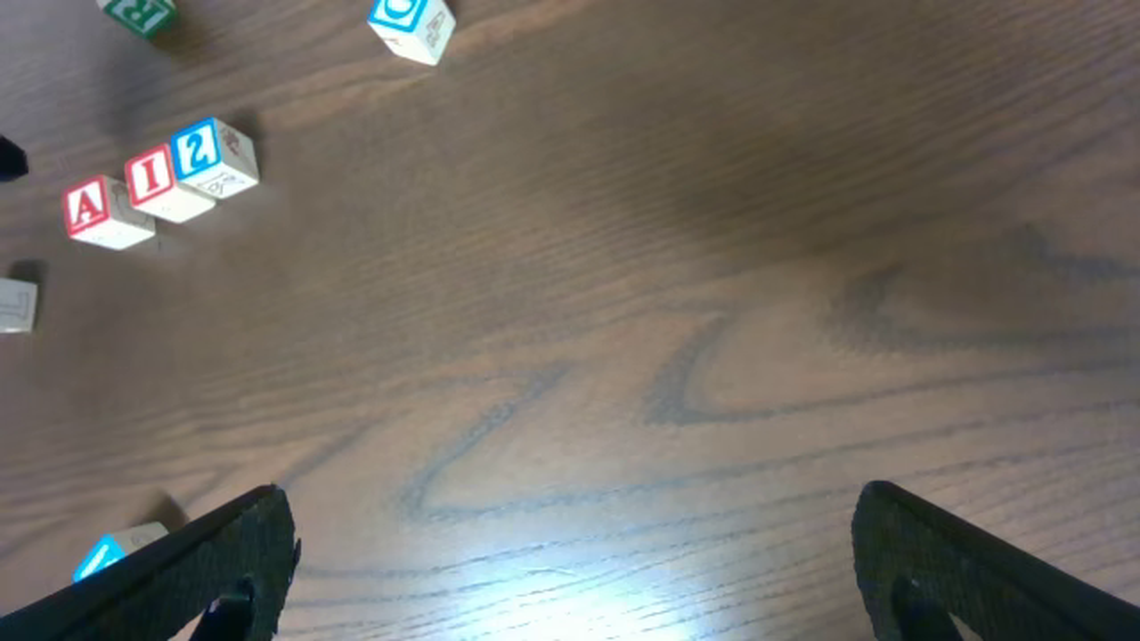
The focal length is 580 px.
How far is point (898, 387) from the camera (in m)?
0.252
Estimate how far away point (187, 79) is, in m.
0.361
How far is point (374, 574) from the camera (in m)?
0.290
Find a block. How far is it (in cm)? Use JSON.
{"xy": [104, 223], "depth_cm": 32.0}
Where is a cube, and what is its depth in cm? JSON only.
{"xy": [216, 161], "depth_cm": 30.8}
